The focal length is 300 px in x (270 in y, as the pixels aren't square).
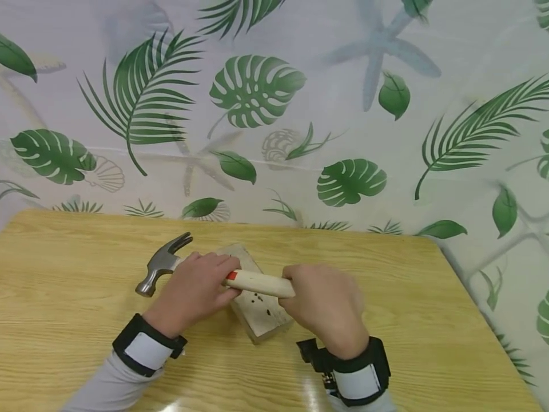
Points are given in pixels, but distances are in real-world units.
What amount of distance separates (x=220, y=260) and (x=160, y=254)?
12.4 centimetres

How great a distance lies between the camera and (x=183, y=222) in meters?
0.693

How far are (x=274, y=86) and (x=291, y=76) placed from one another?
30mm

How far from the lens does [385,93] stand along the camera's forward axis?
0.494 m

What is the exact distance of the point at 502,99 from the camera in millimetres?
529

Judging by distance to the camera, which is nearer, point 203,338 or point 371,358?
point 371,358

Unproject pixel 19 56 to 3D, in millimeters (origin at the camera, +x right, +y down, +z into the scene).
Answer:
(-368, -241, 392)

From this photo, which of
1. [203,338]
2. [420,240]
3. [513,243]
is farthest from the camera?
[420,240]

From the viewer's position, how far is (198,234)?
0.669 m

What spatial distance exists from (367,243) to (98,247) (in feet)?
1.987

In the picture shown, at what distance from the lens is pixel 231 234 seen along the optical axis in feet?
2.224

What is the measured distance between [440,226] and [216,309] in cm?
59.8

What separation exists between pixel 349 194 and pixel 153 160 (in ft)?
1.361

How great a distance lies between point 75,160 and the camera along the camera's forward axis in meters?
0.539

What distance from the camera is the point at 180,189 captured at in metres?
0.619

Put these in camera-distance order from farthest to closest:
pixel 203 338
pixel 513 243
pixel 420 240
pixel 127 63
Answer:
1. pixel 420 240
2. pixel 513 243
3. pixel 203 338
4. pixel 127 63

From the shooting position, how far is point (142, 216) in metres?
0.678

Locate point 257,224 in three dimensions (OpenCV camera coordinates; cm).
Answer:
(-4.2, 5.0, 72.5)

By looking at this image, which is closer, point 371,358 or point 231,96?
point 371,358

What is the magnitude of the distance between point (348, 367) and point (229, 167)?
0.419m

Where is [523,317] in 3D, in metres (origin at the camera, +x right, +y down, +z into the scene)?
(0.433, 0.216, 0.568)

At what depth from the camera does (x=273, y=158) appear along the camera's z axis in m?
0.580

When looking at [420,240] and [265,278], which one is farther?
[420,240]
